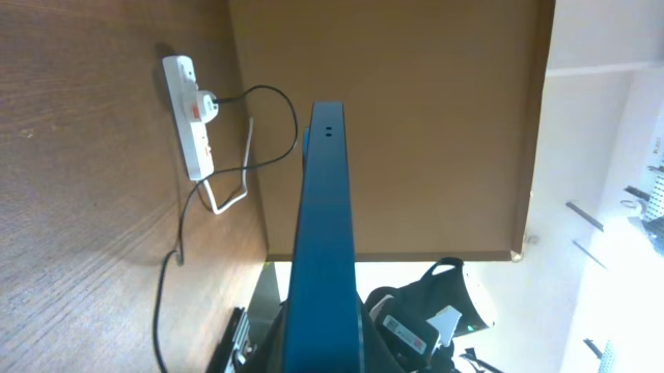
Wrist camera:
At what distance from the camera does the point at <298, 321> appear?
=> ~66 millimetres.
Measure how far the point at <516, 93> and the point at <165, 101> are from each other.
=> ~829 millimetres.
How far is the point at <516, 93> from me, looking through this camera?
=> ~877 millimetres.
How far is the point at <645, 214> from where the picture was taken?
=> ~2313 millimetres.
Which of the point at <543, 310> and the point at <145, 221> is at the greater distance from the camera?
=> The point at <543, 310>.
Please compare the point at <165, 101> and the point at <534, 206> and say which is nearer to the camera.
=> The point at <165, 101>.
